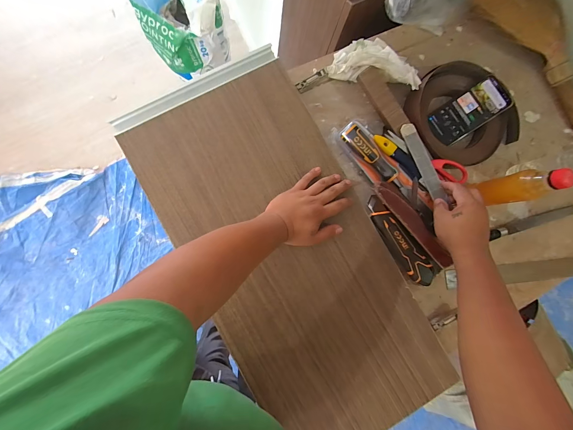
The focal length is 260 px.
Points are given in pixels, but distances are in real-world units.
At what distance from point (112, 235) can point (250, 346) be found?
40.35 inches

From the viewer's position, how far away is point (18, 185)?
3.748ft

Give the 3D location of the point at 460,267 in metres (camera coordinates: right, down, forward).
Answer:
(0.258, 0.077, 0.390)

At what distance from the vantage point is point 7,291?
1.106 meters

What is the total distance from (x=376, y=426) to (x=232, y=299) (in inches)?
13.52

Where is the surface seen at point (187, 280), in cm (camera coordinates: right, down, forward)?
(-8.5, 5.6, 22.6)

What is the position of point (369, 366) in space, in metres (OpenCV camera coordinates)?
(0.151, 0.277, 0.481)

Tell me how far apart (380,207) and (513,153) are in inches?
13.99

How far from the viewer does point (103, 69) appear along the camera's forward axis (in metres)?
1.222

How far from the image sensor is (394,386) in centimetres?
47.9

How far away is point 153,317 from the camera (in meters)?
0.184

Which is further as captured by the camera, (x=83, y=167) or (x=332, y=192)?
(x=83, y=167)

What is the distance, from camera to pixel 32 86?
120.3cm

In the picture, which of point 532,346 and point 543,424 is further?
point 532,346

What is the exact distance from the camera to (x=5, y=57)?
3.902 feet

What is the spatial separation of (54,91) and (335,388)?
1627 mm

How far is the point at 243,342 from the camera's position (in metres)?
0.468

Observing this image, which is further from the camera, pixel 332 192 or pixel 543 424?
pixel 332 192

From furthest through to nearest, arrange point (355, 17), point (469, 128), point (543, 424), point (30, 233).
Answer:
point (30, 233)
point (355, 17)
point (469, 128)
point (543, 424)

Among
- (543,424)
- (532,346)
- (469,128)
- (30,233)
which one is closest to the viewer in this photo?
(543,424)

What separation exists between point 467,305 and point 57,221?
147.5 cm

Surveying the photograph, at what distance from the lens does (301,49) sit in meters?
0.869

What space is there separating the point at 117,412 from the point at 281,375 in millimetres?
401
